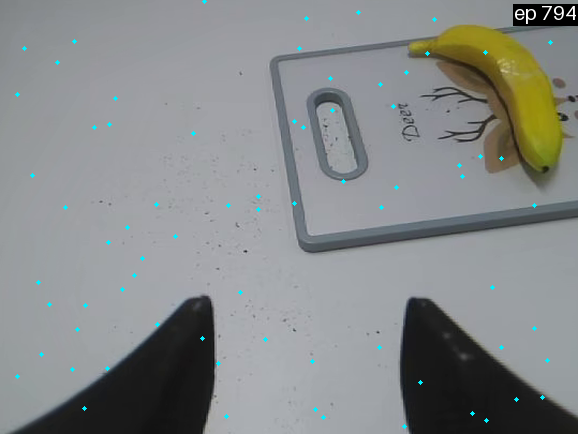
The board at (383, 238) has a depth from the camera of 39.1 cm.
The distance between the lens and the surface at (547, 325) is 34.7 cm.
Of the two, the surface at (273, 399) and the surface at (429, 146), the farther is the surface at (429, 146).
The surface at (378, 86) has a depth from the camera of 48.5 cm.
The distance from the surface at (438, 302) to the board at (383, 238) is 6.0 cm.
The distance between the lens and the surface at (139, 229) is 41.1 cm.
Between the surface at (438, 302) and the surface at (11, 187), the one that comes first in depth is the surface at (438, 302).
